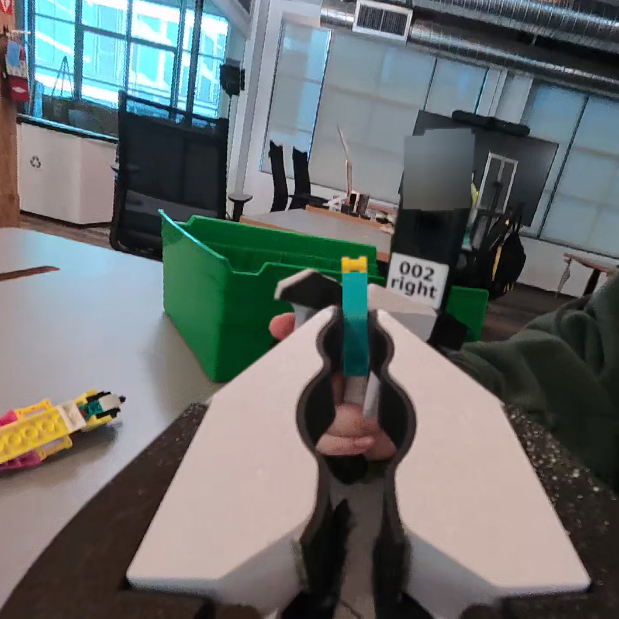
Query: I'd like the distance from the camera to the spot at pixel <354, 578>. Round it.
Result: About 8 inches from the camera.
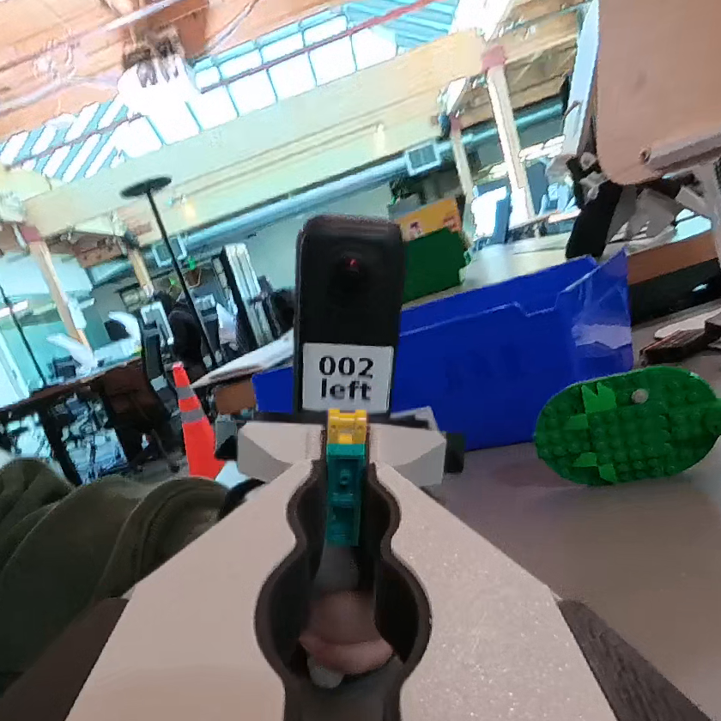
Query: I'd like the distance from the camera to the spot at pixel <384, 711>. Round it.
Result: About 10 inches from the camera.
